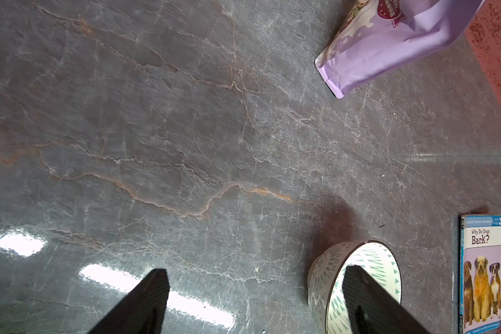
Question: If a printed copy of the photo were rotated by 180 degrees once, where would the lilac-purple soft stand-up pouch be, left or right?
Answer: left

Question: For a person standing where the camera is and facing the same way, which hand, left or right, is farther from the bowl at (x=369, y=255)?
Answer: left

